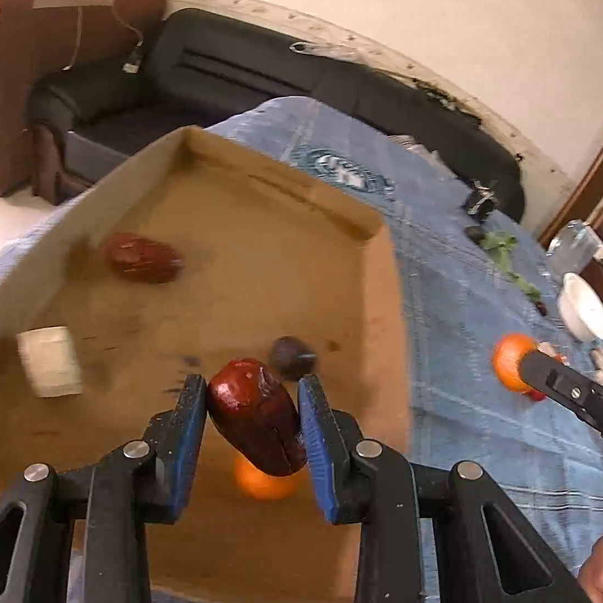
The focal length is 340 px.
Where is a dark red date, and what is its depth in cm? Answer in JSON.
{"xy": [255, 424], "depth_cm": 10.8}
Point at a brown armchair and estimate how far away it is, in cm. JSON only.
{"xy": [45, 67], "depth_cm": 91.5}
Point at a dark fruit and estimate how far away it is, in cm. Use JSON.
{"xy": [290, 357], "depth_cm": 17.5}
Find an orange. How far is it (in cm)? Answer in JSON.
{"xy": [266, 483], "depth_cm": 12.5}
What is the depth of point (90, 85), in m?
1.017
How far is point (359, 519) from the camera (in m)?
0.064
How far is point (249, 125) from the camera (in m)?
0.423
